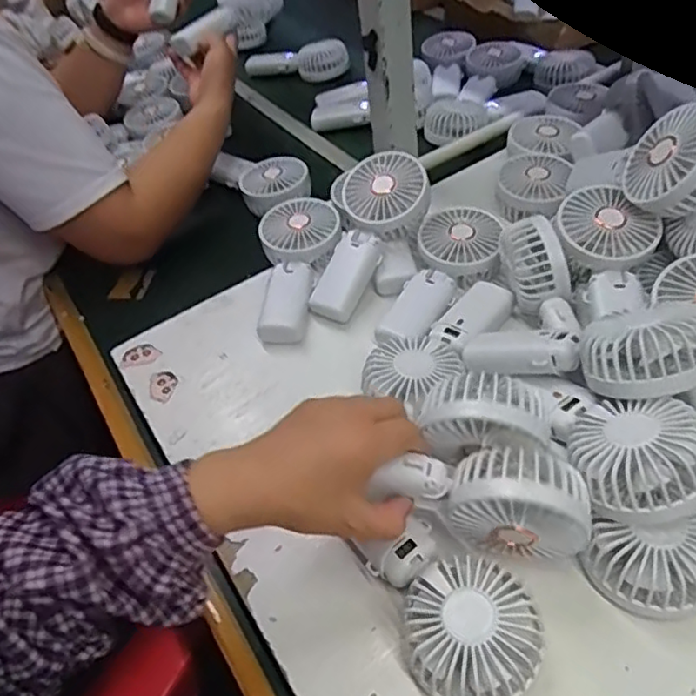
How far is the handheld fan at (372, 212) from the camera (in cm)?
62.0
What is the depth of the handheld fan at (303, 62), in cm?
109.0
